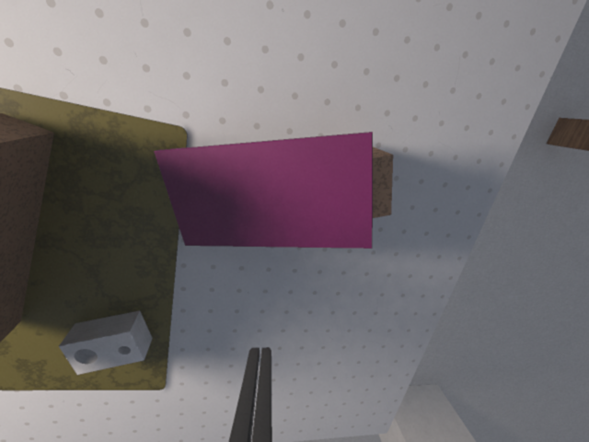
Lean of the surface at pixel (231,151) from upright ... 68 degrees
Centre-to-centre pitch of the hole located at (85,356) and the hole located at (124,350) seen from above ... 4.1 cm
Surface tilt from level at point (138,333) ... 90 degrees
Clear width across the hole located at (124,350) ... 1.3 cm
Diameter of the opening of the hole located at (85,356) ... 2.3 cm
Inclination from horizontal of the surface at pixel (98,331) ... 90 degrees
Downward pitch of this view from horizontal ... 64 degrees
